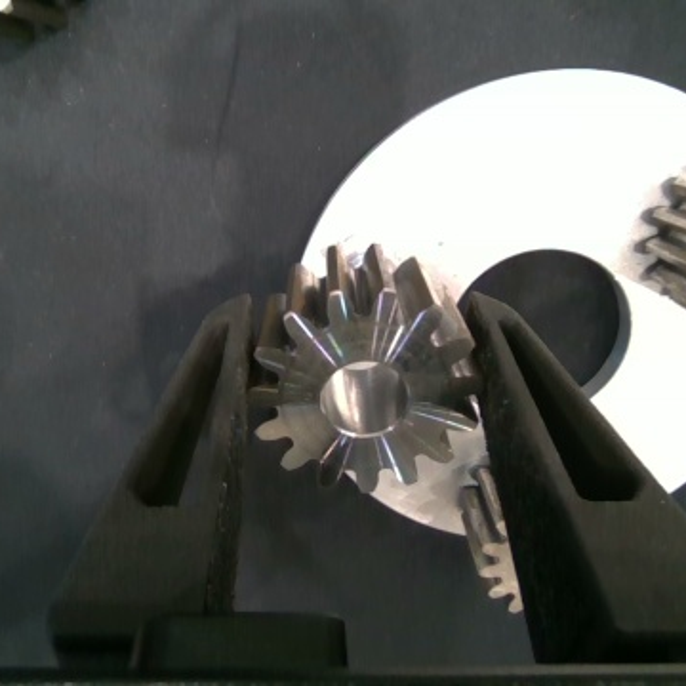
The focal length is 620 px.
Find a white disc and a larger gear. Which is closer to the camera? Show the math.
White disc: at (526, 170), depth ~ 15.5 cm
Larger gear: at (364, 393), depth ~ 10.8 cm
Depths: 10.8 < 15.5
Closer to the camera: larger gear
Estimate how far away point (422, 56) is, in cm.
15.0
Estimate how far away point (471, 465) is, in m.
0.18
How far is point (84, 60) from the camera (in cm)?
15.5
